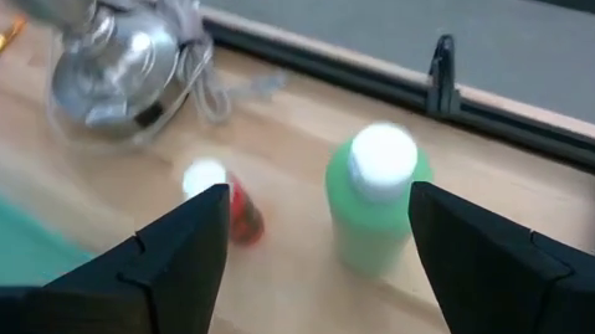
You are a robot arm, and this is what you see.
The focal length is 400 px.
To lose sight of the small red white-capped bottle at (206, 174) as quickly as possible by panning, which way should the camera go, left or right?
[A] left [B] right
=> B
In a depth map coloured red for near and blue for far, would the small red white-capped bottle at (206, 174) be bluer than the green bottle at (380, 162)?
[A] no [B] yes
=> B
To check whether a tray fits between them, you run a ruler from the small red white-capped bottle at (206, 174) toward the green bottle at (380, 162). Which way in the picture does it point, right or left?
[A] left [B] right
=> B
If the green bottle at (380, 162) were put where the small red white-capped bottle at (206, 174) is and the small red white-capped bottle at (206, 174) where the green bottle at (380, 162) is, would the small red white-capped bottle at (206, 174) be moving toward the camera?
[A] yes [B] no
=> A
